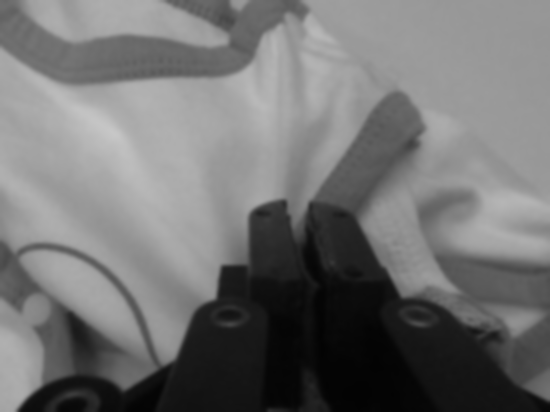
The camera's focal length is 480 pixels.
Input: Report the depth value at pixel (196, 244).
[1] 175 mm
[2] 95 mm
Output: [2]
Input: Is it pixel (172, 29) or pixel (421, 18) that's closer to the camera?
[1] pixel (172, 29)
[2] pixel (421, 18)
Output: [1]
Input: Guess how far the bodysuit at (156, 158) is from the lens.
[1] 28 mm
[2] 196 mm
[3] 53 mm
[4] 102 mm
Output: [4]
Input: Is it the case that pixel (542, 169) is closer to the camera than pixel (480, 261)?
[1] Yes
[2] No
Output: [2]
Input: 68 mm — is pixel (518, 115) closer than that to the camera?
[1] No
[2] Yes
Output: [1]
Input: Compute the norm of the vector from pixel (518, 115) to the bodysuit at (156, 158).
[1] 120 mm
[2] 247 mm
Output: [1]
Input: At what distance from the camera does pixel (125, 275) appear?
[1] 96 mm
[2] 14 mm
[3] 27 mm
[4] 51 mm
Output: [1]
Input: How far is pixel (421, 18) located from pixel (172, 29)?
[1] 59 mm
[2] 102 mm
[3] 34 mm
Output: [2]
